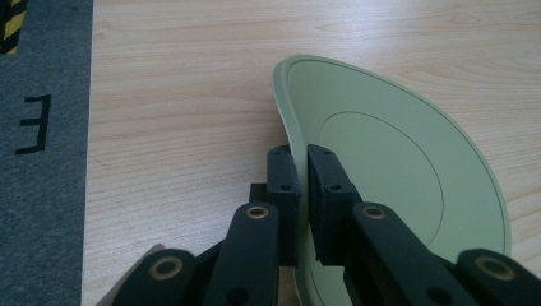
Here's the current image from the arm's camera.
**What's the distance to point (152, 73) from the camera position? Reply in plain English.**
Roughly 7.0in.

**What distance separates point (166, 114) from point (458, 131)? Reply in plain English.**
It comes to 7.2in.

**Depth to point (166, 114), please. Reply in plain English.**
The camera is 6.5in from point (166, 114).

